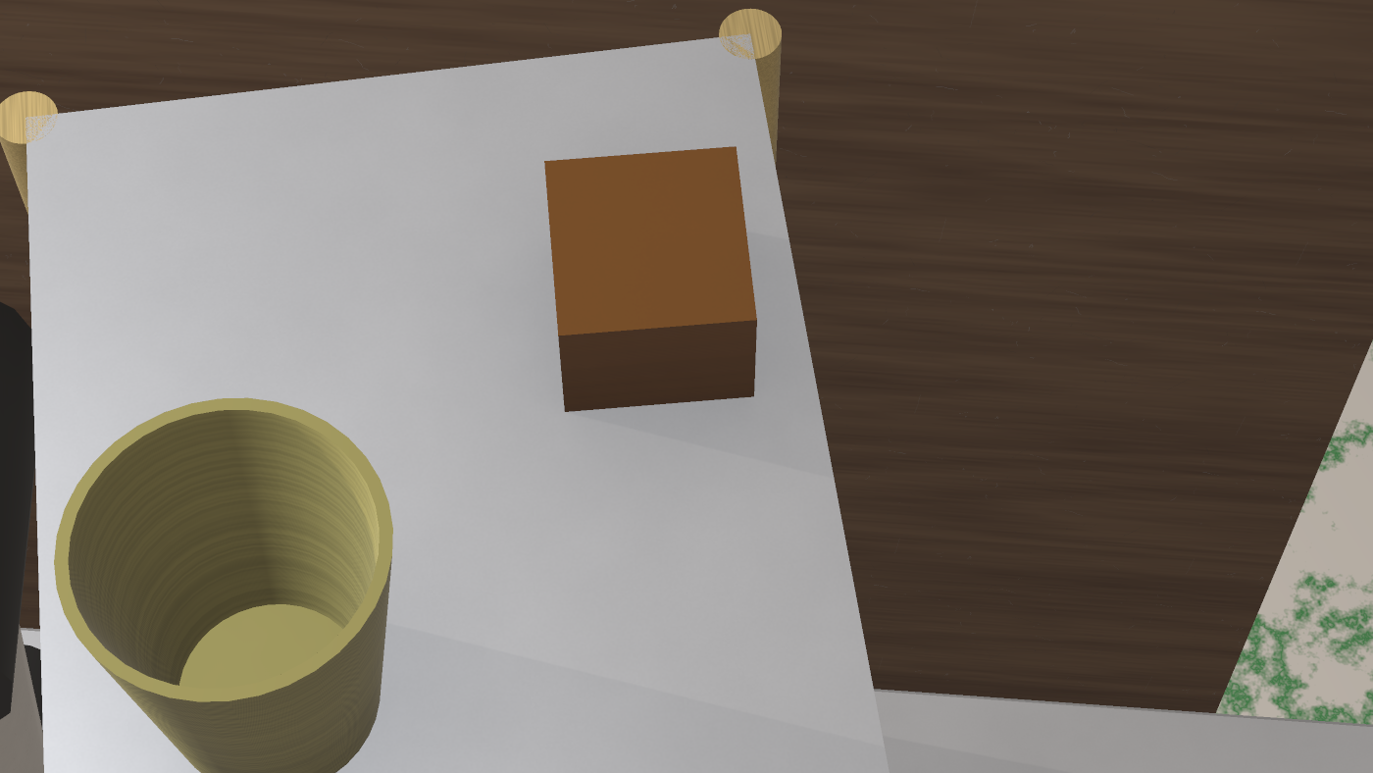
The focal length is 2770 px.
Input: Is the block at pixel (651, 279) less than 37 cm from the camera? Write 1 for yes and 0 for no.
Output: 0
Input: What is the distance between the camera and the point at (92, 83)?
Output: Around 129.1 cm
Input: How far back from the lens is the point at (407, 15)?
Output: Around 122.5 cm
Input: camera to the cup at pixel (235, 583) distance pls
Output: Around 66.3 cm
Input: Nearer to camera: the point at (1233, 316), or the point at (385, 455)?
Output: The point at (385, 455)
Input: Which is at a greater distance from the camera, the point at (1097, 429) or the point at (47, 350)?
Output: The point at (1097, 429)
